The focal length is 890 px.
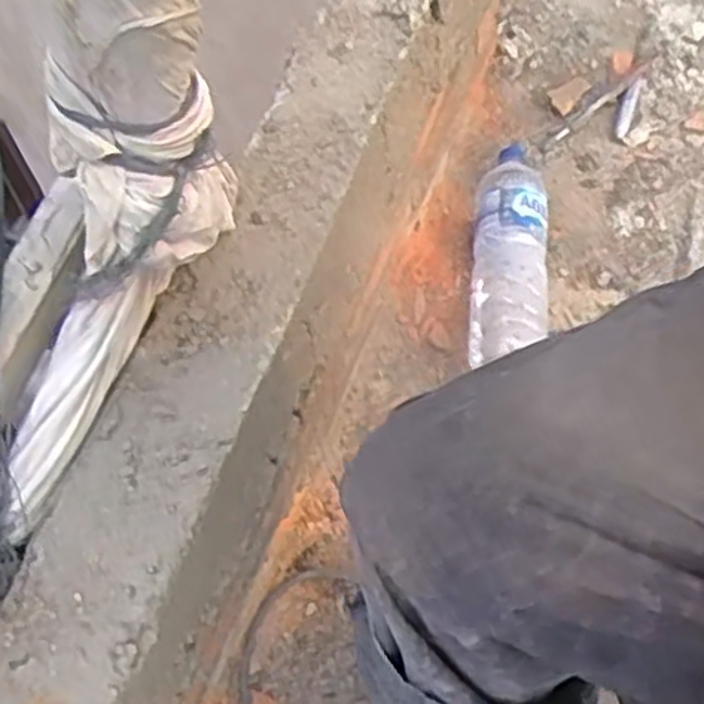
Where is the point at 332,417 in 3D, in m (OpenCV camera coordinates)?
(-0.022, 0.072, 0.975)

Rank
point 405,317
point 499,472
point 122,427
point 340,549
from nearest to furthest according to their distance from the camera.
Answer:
point 499,472
point 122,427
point 340,549
point 405,317

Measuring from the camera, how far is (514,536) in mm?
363

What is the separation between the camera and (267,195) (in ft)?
2.450

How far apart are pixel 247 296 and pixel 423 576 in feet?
1.212

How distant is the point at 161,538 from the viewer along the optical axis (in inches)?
23.61

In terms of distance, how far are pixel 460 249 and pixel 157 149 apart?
1.986ft

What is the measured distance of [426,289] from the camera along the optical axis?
1.065 metres

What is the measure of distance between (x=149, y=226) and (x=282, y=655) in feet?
1.589

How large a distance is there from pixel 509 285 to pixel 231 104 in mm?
665

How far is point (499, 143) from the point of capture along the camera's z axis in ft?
3.914

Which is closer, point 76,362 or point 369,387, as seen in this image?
point 76,362

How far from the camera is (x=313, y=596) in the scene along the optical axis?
2.937 ft

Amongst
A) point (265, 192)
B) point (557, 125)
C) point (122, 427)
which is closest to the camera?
point (122, 427)

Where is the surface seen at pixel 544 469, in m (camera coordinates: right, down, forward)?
(0.077, 0.047, 0.362)

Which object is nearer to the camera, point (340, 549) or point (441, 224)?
point (340, 549)

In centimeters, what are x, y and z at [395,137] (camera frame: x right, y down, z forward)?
(4.0, -20.0, 83.8)

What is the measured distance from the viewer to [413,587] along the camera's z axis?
370 millimetres

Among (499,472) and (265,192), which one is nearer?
(499,472)

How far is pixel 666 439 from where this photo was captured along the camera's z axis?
1.155ft

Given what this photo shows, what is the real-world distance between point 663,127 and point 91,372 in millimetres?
890

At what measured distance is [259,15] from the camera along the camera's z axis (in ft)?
4.207

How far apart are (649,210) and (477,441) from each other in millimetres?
854
